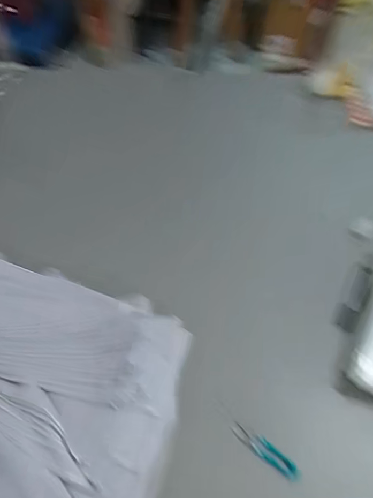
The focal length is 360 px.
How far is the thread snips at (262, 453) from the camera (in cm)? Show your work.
Opposite edges: (231, 425), (298, 475)
Actual span ≈ 12.6 cm
Apparent span = √((298 − 231)² + (475 − 425)²) = 84 px
Distance = focal length × actual span / apparent span = 360 × 12.6 / 84 = 54.0 cm
